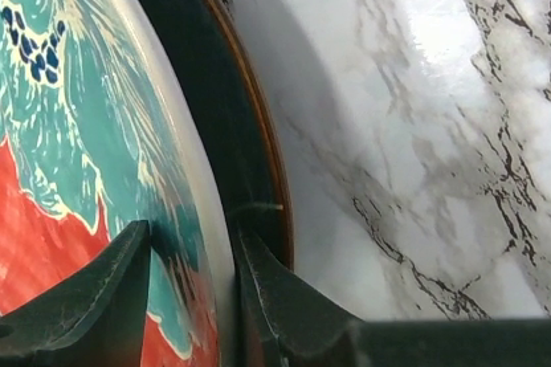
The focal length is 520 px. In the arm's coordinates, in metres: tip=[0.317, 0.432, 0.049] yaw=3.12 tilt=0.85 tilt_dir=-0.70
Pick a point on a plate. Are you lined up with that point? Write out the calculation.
Plate: pixel (33, 149)
Going straight down, the gripper lands at: (189, 233)
Gap right in the picture ≈ -0.088 m
Gap up in the picture ≈ 0.004 m
Picture right, in the arm's axes = (cos(yaw), sin(yaw)) = (cos(3.12), sin(3.12)) = (-1.000, 0.022)
Picture up, in the arm's axes = (-sin(yaw), cos(yaw)) = (-0.022, -1.000)
Move = gap right × picture right + gap up × picture up = -0.088 × (-1.000, 0.022) + 0.004 × (-0.022, -1.000) = (0.088, -0.006) m
Target = tip + move = (0.317, 0.432) + (0.088, -0.006) = (0.405, 0.426) m
Distance to move = √(0.088² + (-0.006)²) = 0.088 m
Lined up (within 0.02 m)? 0.088 ≥ 0.02, so no
